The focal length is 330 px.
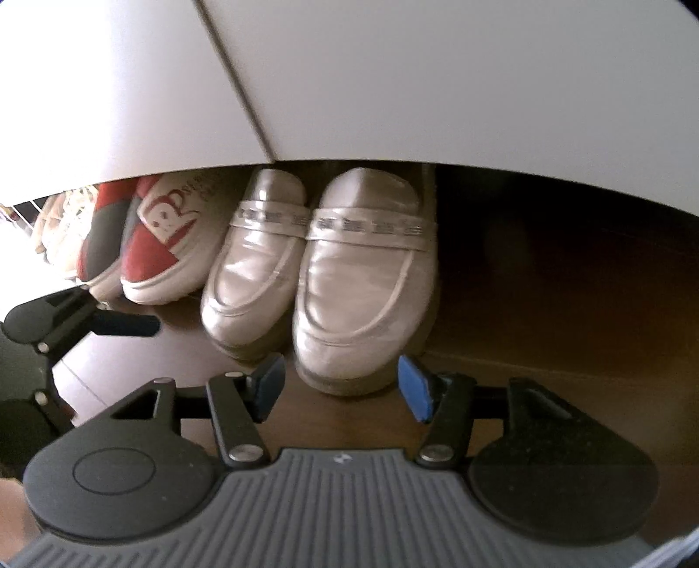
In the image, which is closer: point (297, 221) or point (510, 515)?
point (510, 515)

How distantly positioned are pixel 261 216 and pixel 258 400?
161 mm

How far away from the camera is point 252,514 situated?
1.65 inches

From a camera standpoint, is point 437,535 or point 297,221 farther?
point 297,221

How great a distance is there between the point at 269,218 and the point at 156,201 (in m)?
0.132

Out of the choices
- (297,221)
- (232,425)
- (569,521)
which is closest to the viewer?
(569,521)

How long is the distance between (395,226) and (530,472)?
0.165 meters

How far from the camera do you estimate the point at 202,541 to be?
36 mm

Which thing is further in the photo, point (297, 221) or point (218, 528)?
point (297, 221)

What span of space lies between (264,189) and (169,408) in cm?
19.4

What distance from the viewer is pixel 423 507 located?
0.044m

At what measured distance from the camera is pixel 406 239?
19.3 centimetres

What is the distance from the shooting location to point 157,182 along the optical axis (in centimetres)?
25.6

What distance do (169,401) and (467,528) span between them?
3.06 inches

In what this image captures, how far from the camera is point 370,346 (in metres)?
0.183

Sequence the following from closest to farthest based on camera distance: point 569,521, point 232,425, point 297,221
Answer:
point 569,521 → point 232,425 → point 297,221

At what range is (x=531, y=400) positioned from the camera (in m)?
0.081

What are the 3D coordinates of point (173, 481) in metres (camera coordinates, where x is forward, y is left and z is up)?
(0.045, 0.033, -0.034)

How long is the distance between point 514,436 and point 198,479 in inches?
2.56

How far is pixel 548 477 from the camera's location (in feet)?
0.149

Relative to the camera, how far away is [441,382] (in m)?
0.101

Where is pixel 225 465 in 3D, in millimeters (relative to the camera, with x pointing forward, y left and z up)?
(55, 25, -34)

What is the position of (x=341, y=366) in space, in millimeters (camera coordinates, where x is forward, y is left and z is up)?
(184, 7, -41)
